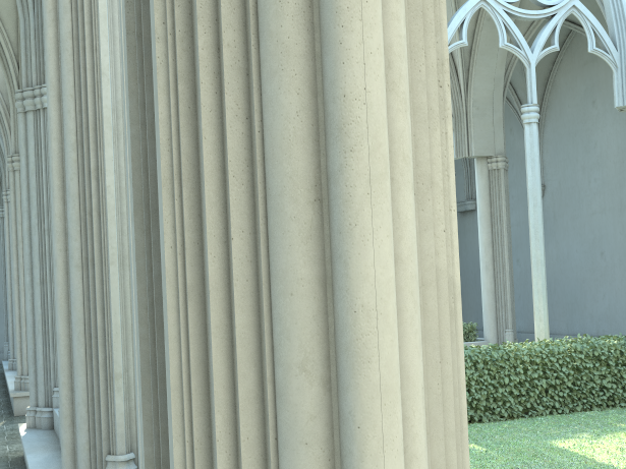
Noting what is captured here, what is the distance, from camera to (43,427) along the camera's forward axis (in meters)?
9.60

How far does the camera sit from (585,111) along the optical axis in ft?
69.7

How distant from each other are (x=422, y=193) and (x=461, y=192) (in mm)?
24659

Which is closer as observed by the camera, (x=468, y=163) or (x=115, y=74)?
(x=115, y=74)

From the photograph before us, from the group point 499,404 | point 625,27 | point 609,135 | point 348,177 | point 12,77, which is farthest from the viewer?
point 609,135

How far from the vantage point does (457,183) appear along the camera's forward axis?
2653 centimetres

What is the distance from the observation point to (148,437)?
2276mm

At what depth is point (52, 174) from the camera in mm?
5574

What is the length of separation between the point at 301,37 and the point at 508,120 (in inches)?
916

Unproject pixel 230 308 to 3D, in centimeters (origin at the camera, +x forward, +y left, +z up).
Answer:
(188, 17, -16)

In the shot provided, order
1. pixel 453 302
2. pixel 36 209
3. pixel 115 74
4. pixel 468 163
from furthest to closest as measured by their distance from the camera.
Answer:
pixel 468 163 > pixel 36 209 > pixel 115 74 > pixel 453 302

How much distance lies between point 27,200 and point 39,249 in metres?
0.56

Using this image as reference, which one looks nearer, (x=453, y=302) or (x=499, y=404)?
(x=453, y=302)

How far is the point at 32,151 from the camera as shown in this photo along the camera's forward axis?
9.89m

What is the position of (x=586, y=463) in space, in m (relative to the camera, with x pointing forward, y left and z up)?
(7.87, -2.41, -2.01)

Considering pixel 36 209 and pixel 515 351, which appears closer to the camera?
pixel 36 209

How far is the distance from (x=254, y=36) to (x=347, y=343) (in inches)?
26.0

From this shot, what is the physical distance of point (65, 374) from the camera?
5.49 meters

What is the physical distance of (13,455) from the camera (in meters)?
10.2

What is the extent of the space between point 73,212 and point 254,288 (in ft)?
12.7

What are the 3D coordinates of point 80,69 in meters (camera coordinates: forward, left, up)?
(5.51, 1.41, 1.00)

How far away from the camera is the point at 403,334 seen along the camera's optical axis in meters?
1.86

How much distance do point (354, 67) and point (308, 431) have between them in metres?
0.72
